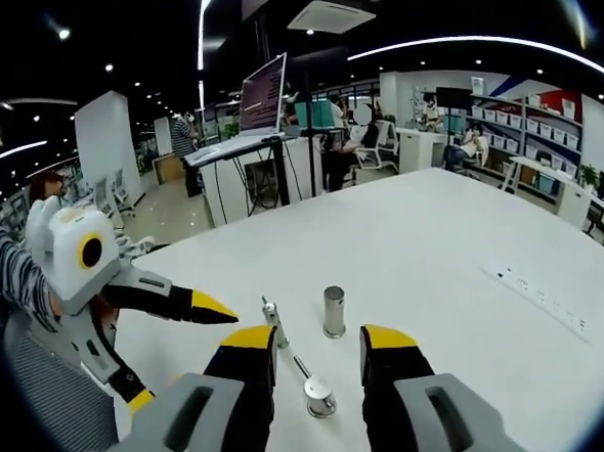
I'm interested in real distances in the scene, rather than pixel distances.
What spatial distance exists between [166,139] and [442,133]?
20.054 ft

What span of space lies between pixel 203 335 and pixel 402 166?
361.1cm

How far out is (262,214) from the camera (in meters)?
0.526

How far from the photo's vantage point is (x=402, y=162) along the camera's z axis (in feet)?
10.307

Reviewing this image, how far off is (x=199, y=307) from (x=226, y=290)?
134 mm

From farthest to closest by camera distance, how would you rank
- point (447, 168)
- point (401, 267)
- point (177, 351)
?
point (447, 168)
point (401, 267)
point (177, 351)

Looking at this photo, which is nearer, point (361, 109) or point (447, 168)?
point (361, 109)

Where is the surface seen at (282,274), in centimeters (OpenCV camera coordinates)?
(-3.0, 7.4, 32.5)

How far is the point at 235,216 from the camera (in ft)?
6.677

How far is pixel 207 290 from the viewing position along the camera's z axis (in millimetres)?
301

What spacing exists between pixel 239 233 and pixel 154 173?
5.453 m

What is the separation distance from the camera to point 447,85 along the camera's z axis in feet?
11.225

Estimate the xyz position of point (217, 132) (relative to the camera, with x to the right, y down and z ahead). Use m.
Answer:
(-1.628, -1.811, 3.691)

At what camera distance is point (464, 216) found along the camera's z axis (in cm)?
43.0

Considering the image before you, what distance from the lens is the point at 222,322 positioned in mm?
177

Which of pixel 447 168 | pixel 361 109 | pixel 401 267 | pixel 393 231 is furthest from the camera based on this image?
pixel 447 168

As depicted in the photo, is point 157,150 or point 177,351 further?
point 157,150

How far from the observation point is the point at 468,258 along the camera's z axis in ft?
0.974

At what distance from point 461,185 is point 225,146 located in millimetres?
799

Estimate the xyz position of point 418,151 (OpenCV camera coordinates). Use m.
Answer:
(1.753, -1.140, 2.825)

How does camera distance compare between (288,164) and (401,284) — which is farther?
(288,164)

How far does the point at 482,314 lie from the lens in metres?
0.194

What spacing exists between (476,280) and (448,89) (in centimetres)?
376.2
